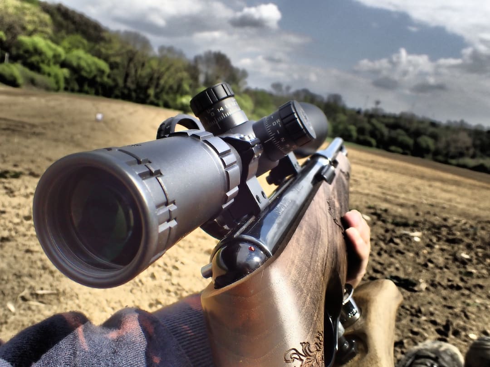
Operator: I need the actual distance from the rifle scope at 160,187 to the scope lens glass at 101,219, not the on-screen one. (Unit: inches) Answer in a sentence.
Robot: Between the rifle scope at 160,187 and the scope lens glass at 101,219, the distance is 1.2 inches.
Operator: How much distance separates the camera from the scope lens glass at 101,219 (inches)? Answer in a sentence.
Robot: The scope lens glass at 101,219 has a depth from the camera of 7.5 inches.
Operator: From this vantage point, how far off is the rifle scope at 160,187 (inches)? Answer in a sentence.
Robot: From the lens, the rifle scope at 160,187 is about 7.1 inches away.
Operator: What is the maximum extent of the scope lens glass at 101,219 (inches)? Answer in a sentence.
Robot: The longest measurement of the scope lens glass at 101,219 is around 1.5 inches.
